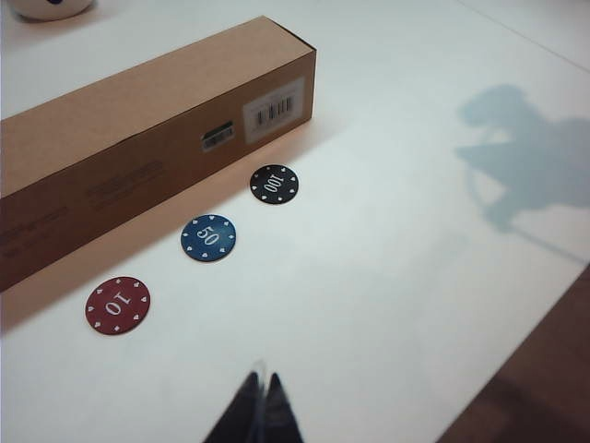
**Is the pointing axis of your fingers within 0.044 meters of the blue chip at pixel (x=209, y=236)?**
No.

**Is the pointing axis of your fingers within 0.04 meters of the black chip at pixel (x=276, y=183)?**
No.

**alignment move for the long brown rectangular box at pixel (x=139, y=129)? In m, please. Reply in plain English.**
0.096 meters to the left and 0.002 meters up, then it's aligned.

**If I wanted my jaws lined up with the red chip at pixel (x=117, y=305), how far would I slide sideways? In m, please. Tell me briefly.**
0.110 meters to the left, approximately.

**How far must the end effector move forward until its tips are level with the red chip at pixel (x=117, y=305)? In m, please. Tell me briefly.**
Close to 0.142 meters.

